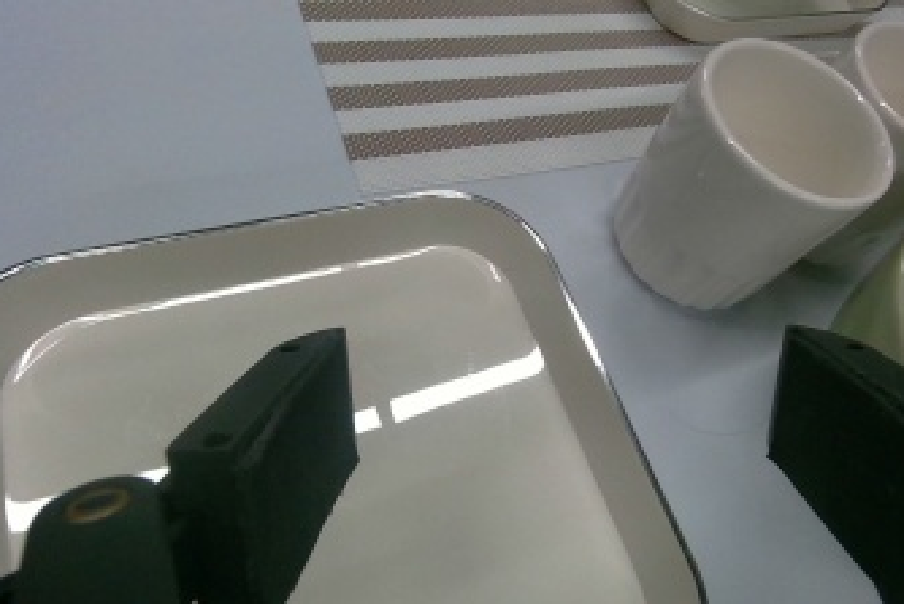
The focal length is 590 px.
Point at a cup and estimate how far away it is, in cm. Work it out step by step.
Pixel: (694, 204)
Opposite edges: (672, 299), (832, 70)
Size in the image = sqrt((832 - 672)^2 + (299 - 70)^2) = 279 px
Real size: about 8.5 cm
Distance from the camera = focal length * real size / size in the image = 590 * 8.5 / 279 = 18.0 cm
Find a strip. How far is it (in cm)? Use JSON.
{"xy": [437, 139], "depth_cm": 21.5}
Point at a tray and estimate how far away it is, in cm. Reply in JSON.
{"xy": [499, 545], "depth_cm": 15.7}
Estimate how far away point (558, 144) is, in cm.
22.9
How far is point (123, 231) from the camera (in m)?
0.170
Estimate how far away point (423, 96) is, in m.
0.222
